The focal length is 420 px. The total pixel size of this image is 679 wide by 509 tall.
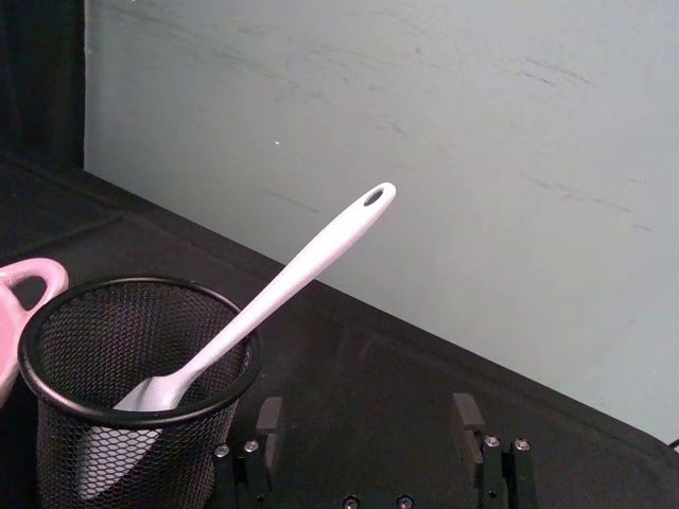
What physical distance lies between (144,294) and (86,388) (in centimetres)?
5.0

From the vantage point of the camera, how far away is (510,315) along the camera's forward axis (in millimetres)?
725

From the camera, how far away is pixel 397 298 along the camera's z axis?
78.0 cm

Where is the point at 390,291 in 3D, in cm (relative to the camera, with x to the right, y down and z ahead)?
(9.7, 6.7, 77.7)

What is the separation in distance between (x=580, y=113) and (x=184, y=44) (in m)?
0.651

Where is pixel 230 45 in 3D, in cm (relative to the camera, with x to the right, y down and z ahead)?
(-18.3, -35.5, 70.0)

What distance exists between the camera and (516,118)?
2.005 feet

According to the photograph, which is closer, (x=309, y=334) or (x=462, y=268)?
(x=309, y=334)

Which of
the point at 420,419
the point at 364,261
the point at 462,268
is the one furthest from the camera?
the point at 364,261

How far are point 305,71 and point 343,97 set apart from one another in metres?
0.076

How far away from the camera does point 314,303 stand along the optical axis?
407 millimetres

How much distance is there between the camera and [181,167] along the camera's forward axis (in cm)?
81.5

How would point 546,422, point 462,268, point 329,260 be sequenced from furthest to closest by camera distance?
point 462,268 > point 546,422 > point 329,260

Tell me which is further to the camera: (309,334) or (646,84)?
(646,84)

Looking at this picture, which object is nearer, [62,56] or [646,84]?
[646,84]

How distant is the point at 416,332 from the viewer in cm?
42.1

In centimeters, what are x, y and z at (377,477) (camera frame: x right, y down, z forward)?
(2.5, 14.8, 27.5)

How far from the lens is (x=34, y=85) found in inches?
29.92

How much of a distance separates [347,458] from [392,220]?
494 mm

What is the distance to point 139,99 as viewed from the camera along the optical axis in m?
0.793

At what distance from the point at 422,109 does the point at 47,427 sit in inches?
24.41

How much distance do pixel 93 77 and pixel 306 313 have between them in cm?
73.3

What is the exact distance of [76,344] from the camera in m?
0.181
